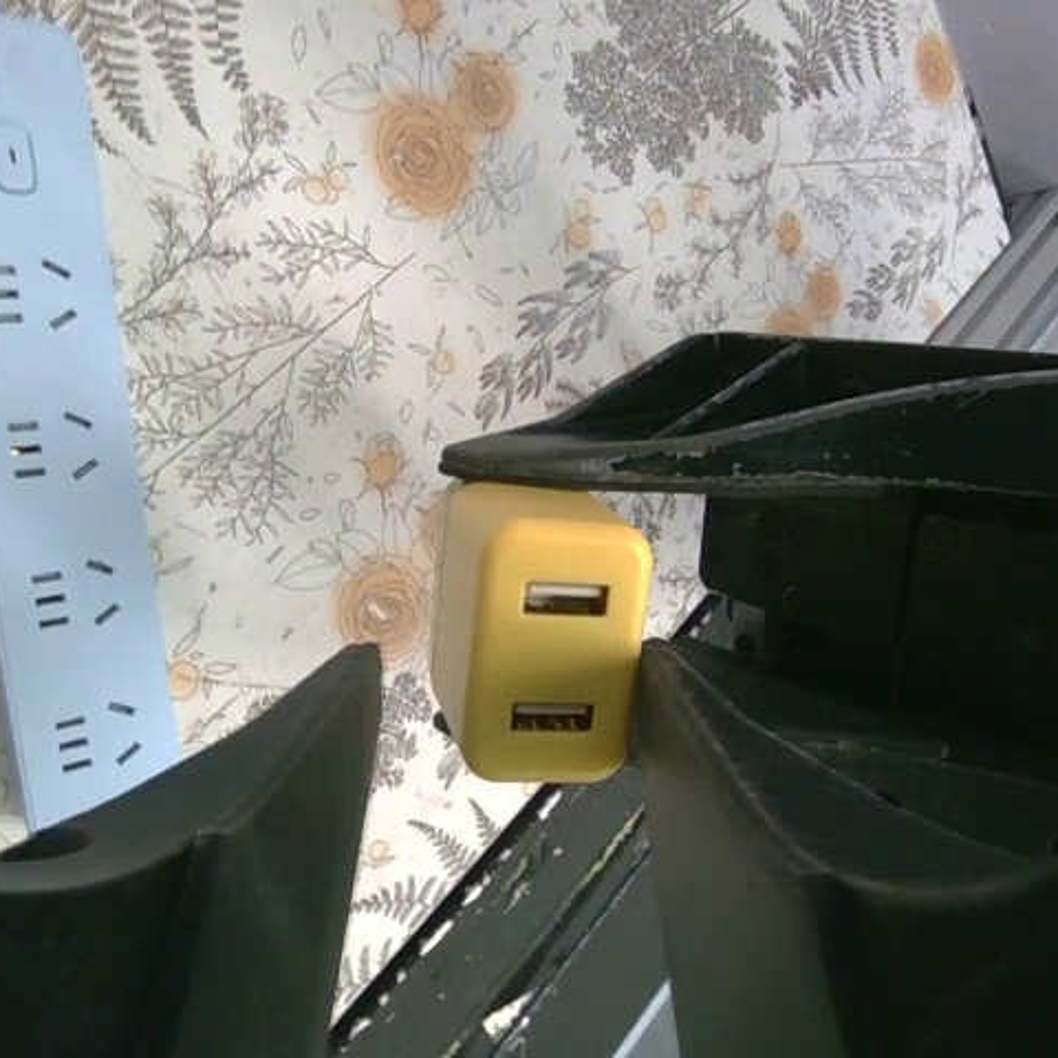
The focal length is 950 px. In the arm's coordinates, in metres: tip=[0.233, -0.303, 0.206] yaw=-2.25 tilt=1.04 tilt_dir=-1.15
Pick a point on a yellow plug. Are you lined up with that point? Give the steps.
Yellow plug: at (547, 563)
Spot straight below the gripper: (508, 658)
Gap right in the picture ~ -0.006 m, after correcting for the viewing angle (in raw pixels, the point is right of the landing spot)
Gap up in the picture ~ 0.015 m
Picture right, in the arm's axes = (cos(yaw), sin(yaw)) = (cos(-2.25), sin(-2.25)) = (-0.628, -0.778)
Picture up, in the arm's axes = (-sin(yaw), cos(yaw)) = (0.778, -0.628)
Move = gap right * picture right + gap up * picture up = -0.006 * (-0.628, -0.778) + 0.015 * (0.778, -0.628) = (0.015, -0.005) m
Goal = tip + move = (0.233, -0.303) + (0.015, -0.005) = (0.248, -0.308) m
Length of the move = sqrt(0.015**2 + (-0.005)**2) = 0.016 m
Lined up (within 0.02 m)? 0.016 < 0.02, so yes
